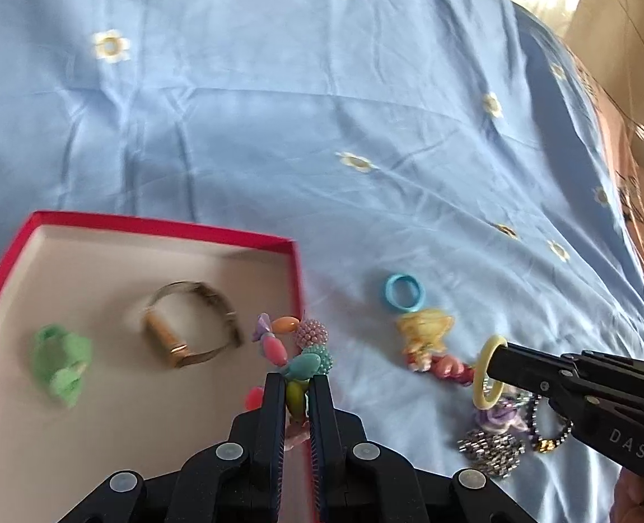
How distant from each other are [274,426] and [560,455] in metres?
0.265

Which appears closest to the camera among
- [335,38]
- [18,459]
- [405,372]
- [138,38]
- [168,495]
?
[168,495]

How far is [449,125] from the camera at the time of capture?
0.499 m

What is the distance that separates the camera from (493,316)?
0.967 feet

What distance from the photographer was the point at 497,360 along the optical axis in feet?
0.541

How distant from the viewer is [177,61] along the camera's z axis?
0.336 meters

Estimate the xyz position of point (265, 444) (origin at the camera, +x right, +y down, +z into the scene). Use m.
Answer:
(-0.014, 0.046, 0.077)

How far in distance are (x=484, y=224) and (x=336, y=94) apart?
0.839ft

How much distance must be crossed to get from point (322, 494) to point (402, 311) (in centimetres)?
21.3

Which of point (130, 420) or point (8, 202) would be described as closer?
point (130, 420)

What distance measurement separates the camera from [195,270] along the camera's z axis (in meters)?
0.239

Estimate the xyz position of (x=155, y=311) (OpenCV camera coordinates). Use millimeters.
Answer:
(-98, 28, 186)

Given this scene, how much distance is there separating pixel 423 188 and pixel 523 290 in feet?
0.552

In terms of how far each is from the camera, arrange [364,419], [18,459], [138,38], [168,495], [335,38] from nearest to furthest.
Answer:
[168,495] → [18,459] → [364,419] → [138,38] → [335,38]

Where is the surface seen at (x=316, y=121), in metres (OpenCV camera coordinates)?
(-0.005, -0.180, 0.420)

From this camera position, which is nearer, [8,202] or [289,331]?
[289,331]

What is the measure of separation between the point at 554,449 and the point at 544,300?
0.550ft

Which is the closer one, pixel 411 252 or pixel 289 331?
pixel 289 331

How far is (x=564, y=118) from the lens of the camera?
56.9 centimetres

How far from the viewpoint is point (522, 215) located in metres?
0.480

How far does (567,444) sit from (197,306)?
1.053 feet

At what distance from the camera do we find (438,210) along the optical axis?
376 millimetres

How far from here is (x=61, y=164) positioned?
28.0 centimetres
